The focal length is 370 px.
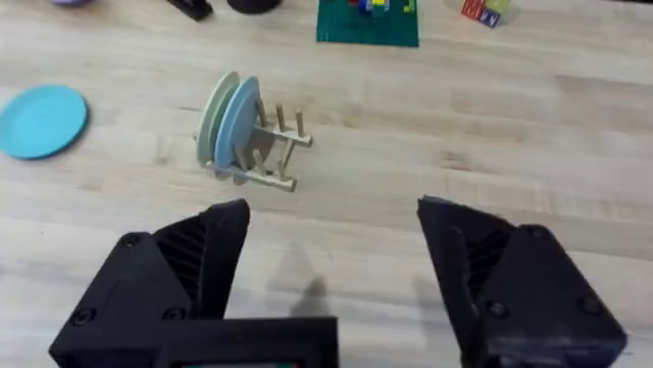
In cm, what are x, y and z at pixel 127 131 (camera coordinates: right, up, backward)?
(-27.4, 6.4, -50.1)

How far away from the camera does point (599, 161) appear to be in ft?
1.649

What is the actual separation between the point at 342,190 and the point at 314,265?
0.100 metres

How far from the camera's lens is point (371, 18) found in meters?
0.599

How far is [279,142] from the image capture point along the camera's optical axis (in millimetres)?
500

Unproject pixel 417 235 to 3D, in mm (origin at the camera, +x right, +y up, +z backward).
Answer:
(105, -69, -453)

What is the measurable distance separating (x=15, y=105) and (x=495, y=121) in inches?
25.96

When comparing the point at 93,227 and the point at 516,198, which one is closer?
the point at 93,227

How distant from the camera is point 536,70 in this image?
1.861ft

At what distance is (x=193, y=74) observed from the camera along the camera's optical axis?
0.544 m

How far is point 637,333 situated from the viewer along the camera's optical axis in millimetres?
416

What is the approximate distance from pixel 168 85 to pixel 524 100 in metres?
0.514

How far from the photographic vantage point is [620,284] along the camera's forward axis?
0.437 meters

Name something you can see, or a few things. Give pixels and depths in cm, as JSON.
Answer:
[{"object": "pale blue plate", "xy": [236, 125], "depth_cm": 39.6}, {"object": "cream plate", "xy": [216, 118], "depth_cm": 39.5}]

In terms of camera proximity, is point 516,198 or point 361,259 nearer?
point 361,259

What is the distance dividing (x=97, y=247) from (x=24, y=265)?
8.0cm

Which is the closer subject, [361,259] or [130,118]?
[361,259]

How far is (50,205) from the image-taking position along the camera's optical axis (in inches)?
17.92
